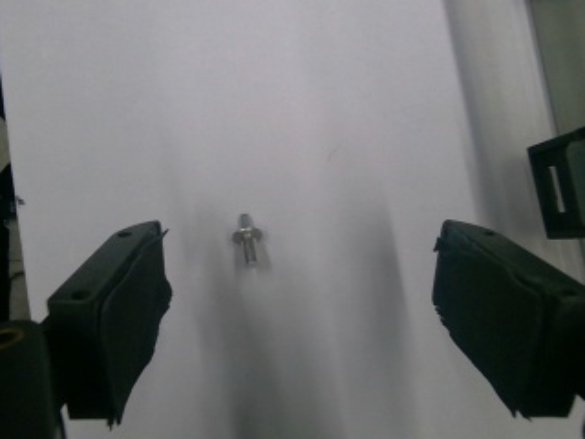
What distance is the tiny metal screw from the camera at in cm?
11.8
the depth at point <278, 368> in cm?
12.2
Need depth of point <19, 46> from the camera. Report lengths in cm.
12.4
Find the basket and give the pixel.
Not in frame
